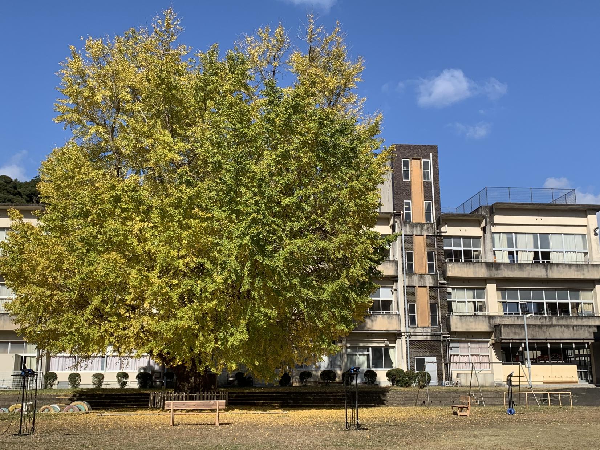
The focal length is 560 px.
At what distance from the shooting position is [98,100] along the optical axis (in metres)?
29.7

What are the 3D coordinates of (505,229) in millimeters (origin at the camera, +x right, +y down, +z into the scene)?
(16478, 378, 45031)

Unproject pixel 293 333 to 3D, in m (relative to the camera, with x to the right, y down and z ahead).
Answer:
(-0.29, 4.92, 25.55)

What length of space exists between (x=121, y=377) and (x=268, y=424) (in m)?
22.0

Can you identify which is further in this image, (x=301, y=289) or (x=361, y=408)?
(x=361, y=408)

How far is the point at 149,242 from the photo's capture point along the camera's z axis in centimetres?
2250

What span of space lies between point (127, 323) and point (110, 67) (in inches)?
590

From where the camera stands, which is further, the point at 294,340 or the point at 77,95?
the point at 77,95

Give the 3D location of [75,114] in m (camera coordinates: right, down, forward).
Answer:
(-12.26, -6.00, 30.64)

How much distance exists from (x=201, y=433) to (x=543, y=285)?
114 ft

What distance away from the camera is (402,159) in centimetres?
4531

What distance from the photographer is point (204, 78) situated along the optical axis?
88.9ft

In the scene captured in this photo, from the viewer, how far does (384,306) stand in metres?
42.7

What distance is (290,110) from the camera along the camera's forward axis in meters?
24.5

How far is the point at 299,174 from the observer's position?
25234 mm

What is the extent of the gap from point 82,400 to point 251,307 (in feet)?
38.1

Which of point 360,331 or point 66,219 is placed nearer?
point 66,219

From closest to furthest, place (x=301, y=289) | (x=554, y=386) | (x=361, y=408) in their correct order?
(x=301, y=289), (x=361, y=408), (x=554, y=386)

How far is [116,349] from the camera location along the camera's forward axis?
24.4 meters

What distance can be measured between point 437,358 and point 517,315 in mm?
7376

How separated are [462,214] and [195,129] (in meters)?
26.3

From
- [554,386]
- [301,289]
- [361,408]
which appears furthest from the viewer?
[554,386]

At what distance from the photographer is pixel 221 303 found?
73.5ft
